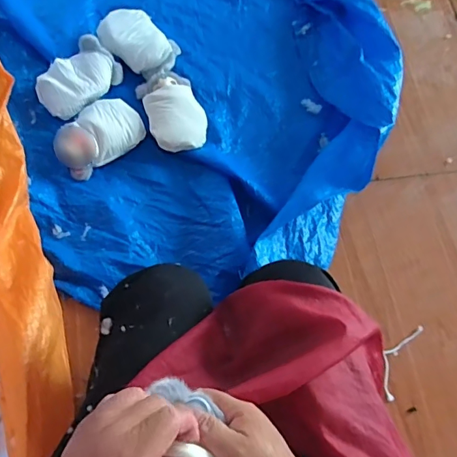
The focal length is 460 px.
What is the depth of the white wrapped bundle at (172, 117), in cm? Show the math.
Edges: (162, 73), (187, 150)
Real span ≈ 17.3 cm
Span in the image = √((187 - 162)² + (150 - 73)²) = 81 px
Distance from the camera = focal length × real span / span in the image = 460 × 17.3 / 81 = 98.2 cm
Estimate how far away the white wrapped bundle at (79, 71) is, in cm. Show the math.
Edges: (44, 107), (108, 51)
Real span ≈ 18.3 cm
Span in the image = √((108 - 44)² + (107 - 51)²) = 85 px
Distance from the camera = focal length × real span / span in the image = 460 × 18.3 / 85 = 99.0 cm
